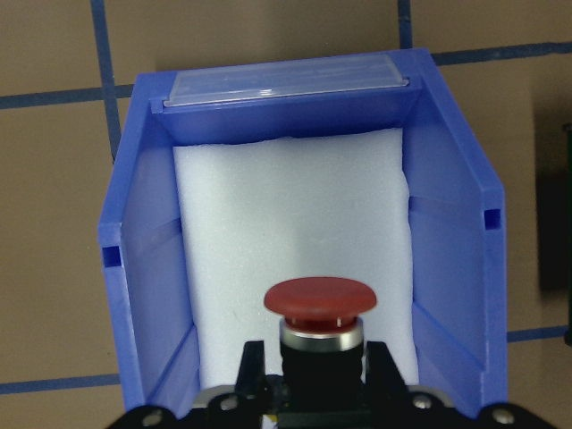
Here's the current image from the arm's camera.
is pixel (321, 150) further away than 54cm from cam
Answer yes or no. no
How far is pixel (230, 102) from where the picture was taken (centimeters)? 26.9cm
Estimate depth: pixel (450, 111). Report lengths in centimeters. 24.2cm
